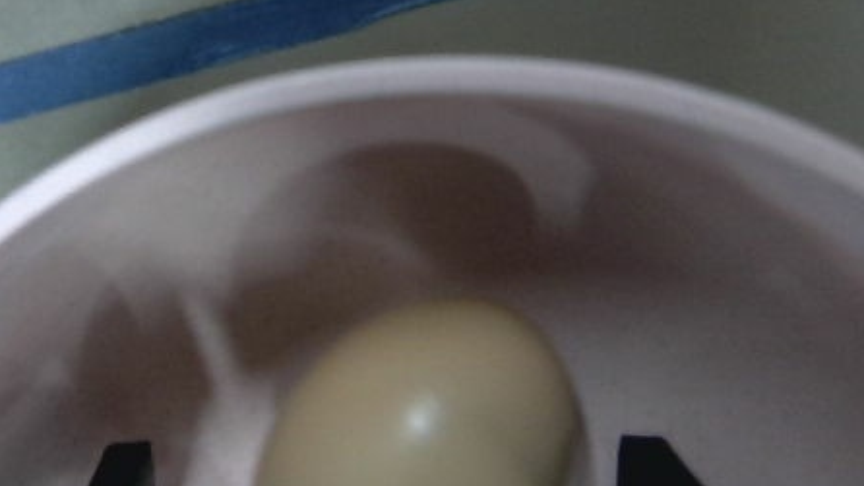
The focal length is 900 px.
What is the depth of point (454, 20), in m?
0.151
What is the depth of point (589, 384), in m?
0.157
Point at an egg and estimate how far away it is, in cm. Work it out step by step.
Pixel: (419, 450)
Edge pixels: (260, 458), (572, 458)
Span in pixels = 572 - 260 = 312 px
True span ~ 5.4 cm
Depth = focal length * true span / span in pixels = 900 * 5.4 / 312 = 15.6 cm
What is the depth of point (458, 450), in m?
0.148
